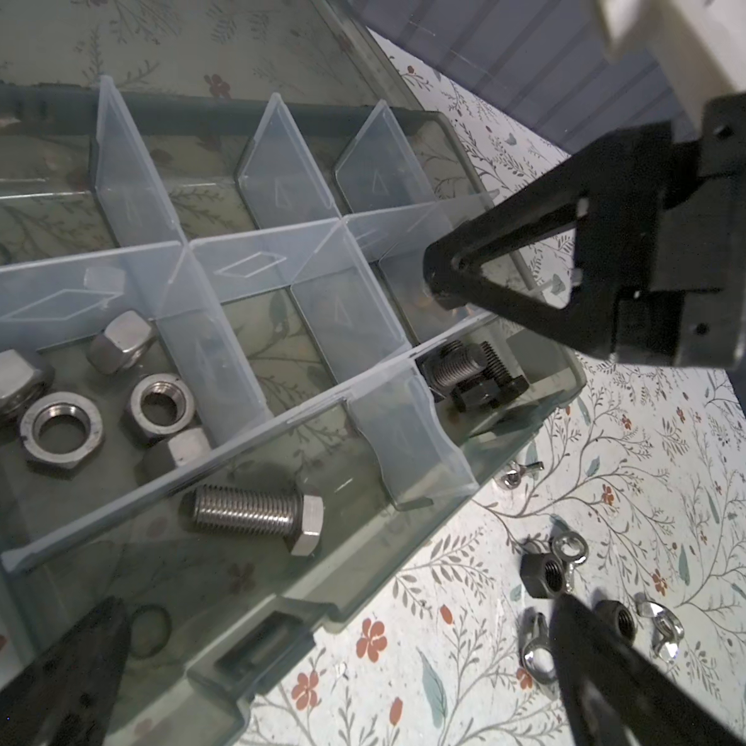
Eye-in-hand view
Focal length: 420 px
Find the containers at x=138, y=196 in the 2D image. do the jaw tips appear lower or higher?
Lower.
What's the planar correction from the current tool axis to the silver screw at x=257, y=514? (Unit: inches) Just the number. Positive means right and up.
-1.2, -1.1
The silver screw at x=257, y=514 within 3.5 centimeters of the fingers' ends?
No.
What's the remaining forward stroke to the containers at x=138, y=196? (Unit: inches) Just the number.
4.1
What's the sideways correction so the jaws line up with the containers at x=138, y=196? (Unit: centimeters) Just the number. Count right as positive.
-7.2
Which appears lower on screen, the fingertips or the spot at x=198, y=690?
The spot at x=198, y=690.
